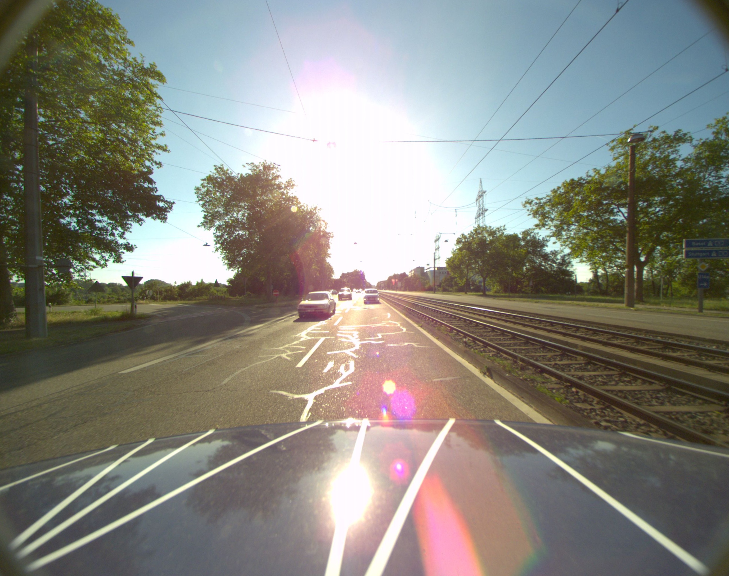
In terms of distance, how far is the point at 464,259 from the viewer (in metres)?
54.8

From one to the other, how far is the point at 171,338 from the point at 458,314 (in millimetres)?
13563

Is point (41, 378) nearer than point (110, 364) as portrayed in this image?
Yes

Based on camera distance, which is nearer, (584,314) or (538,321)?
(538,321)

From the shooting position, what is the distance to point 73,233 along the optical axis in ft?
40.3

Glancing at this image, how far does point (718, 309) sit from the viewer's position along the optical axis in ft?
55.4

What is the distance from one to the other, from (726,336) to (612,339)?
13.7 feet

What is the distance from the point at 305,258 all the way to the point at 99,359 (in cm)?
3665

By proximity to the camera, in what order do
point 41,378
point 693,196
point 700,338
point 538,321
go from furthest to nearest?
point 693,196, point 538,321, point 700,338, point 41,378

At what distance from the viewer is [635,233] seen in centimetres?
2164

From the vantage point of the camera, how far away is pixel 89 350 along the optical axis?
819 centimetres

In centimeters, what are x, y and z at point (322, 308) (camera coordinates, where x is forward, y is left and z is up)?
(1397, 236, -97)

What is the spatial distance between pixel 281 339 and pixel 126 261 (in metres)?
18.2

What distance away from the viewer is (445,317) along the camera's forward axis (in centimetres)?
1448

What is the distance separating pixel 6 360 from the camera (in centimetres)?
706

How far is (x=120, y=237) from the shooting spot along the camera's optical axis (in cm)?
1622

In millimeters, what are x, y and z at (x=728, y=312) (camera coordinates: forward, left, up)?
(16283, -23041, -1382)

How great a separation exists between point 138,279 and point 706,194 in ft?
126

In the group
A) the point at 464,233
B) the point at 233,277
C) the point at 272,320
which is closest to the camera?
the point at 272,320

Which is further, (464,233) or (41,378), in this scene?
(464,233)

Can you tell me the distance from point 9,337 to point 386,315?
56.4 ft

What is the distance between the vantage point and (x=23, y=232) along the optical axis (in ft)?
37.2

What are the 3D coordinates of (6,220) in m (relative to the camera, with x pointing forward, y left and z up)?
(13.78, 19.35, 3.78)
